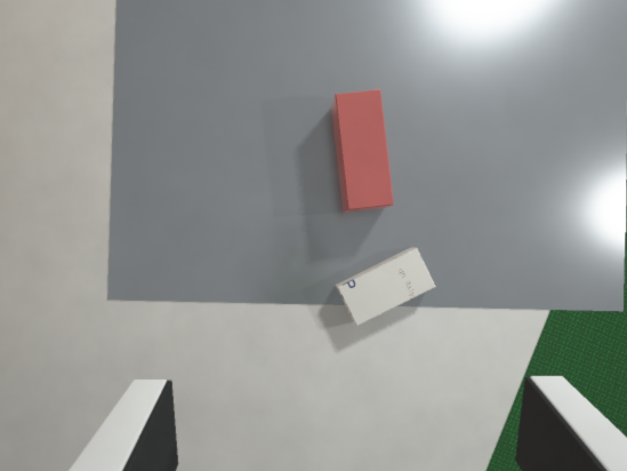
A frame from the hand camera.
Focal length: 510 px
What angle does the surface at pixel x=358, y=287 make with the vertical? 90°
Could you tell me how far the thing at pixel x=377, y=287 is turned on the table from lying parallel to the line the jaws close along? 26°
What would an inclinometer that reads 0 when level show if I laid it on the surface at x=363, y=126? 0°
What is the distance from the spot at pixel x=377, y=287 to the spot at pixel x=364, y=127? 12.4cm
